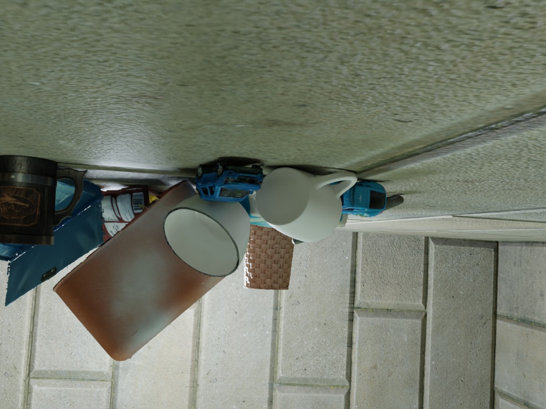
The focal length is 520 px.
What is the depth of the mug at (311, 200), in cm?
61.3
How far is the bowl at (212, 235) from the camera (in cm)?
69.4
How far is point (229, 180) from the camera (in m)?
0.583
